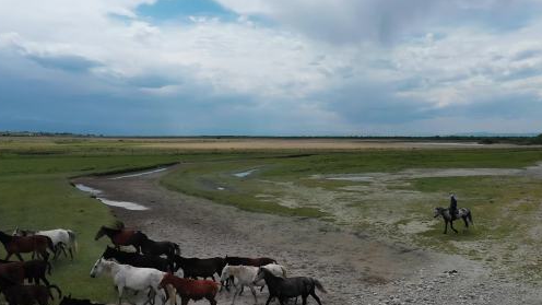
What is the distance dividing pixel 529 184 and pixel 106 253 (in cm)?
3528

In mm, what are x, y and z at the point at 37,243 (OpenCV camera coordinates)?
(-8063, 3134, 16425)

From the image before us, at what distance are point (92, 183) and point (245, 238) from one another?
88.8 ft

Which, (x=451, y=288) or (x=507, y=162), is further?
(x=507, y=162)

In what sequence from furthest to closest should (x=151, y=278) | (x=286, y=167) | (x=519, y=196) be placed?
(x=286, y=167) > (x=519, y=196) > (x=151, y=278)

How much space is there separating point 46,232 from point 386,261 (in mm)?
12744

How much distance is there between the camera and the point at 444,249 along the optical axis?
1880 centimetres

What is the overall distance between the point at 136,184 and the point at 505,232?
105 feet

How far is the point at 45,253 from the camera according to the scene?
55.3ft

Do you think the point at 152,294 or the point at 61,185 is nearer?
the point at 152,294

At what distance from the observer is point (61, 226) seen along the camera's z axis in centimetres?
2330

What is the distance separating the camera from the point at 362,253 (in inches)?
743

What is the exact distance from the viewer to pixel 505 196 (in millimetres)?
31494

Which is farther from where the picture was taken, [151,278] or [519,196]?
[519,196]

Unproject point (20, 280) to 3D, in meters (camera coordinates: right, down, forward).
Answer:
(-7.01, 3.57, 13.33)

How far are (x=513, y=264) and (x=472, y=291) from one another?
11.9 ft

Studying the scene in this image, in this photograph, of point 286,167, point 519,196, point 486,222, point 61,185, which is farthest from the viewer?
point 286,167

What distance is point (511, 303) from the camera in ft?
42.0

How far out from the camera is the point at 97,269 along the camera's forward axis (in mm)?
14398

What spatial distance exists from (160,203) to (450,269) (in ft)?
69.3

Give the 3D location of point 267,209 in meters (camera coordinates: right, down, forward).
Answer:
(-0.22, 3.53, 28.84)

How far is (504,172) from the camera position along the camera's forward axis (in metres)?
49.5

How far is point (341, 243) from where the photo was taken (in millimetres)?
20607
